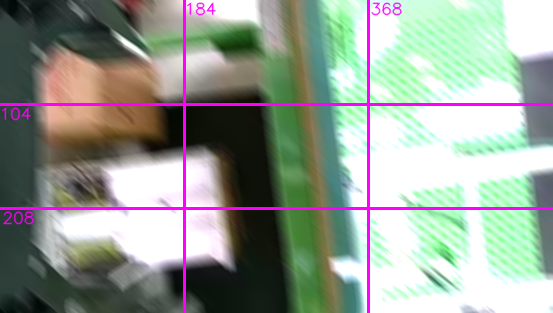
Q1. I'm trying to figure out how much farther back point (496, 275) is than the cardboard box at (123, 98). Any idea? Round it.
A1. 0.4 m.

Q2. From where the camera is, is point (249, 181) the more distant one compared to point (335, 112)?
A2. Yes.

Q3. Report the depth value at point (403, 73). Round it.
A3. 1.2 m.

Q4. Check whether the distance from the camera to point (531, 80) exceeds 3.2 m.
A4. No.

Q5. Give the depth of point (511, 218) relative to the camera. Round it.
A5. 1.2 m.

